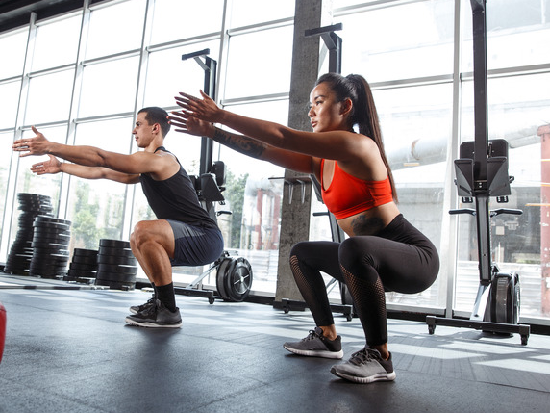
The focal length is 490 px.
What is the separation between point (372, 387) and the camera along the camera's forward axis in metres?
1.63

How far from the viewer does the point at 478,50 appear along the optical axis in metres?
3.93

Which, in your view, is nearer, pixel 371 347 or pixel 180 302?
pixel 371 347

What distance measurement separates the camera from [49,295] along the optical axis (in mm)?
4390

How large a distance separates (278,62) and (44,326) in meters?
4.96

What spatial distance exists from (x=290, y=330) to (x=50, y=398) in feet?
6.98

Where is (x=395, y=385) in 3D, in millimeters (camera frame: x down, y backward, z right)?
(609, -1693, 408)

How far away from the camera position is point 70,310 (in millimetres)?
3246

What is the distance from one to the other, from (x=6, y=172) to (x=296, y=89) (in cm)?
596

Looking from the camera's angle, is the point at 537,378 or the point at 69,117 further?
the point at 69,117

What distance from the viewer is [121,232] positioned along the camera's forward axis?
7041mm

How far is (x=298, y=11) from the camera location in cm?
583

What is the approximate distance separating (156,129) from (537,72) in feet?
13.6

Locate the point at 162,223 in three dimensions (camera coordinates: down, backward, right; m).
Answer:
(0.10, -2.67, -0.63)

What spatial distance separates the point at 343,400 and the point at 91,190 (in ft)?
23.2

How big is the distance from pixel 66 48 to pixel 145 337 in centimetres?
753

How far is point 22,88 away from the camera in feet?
28.0

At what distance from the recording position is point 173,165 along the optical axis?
9.21ft

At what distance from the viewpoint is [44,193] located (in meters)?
8.10

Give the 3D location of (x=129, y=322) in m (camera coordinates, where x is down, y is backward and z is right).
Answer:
(0.66, -2.69, -0.82)

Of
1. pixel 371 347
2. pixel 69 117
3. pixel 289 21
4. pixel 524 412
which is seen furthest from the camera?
pixel 69 117

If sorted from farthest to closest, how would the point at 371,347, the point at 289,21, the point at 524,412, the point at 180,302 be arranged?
the point at 289,21 → the point at 180,302 → the point at 371,347 → the point at 524,412

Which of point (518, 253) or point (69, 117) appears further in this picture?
point (69, 117)
